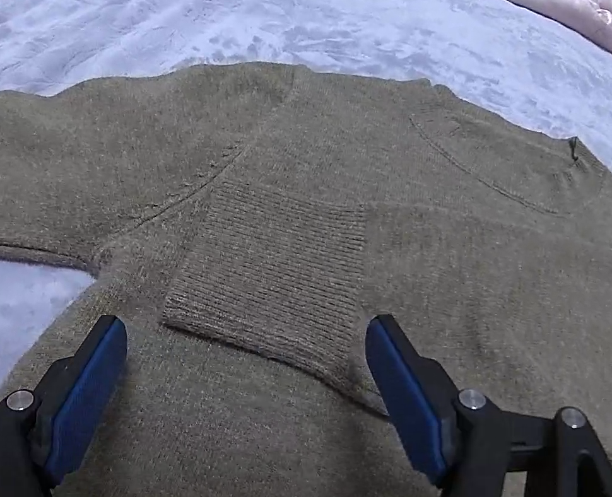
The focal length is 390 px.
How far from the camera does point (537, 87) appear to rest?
0.975 feet

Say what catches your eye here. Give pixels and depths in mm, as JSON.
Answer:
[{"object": "brown knitted sweater", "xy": [318, 245], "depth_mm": 177}, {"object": "lilac blanket", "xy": [103, 3], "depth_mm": 310}]

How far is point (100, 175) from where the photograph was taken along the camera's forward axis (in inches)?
6.94

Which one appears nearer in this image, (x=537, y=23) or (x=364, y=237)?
(x=364, y=237)

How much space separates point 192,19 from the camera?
0.935 ft

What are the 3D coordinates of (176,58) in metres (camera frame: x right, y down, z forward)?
(-0.095, -0.144, 0.256)

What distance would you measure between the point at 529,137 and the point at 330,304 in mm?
215

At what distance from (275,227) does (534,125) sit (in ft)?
0.785

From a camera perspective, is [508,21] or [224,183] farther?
[508,21]

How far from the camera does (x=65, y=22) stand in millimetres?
282

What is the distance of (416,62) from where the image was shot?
0.287m

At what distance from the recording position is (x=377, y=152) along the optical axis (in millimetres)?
219

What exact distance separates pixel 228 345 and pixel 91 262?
7.6 centimetres

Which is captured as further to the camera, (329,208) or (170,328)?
(329,208)

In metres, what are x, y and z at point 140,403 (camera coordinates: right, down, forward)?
(-0.059, 0.059, 0.126)

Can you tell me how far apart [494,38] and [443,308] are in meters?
0.334

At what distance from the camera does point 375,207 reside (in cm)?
19.3

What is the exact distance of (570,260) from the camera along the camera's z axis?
7.55 inches
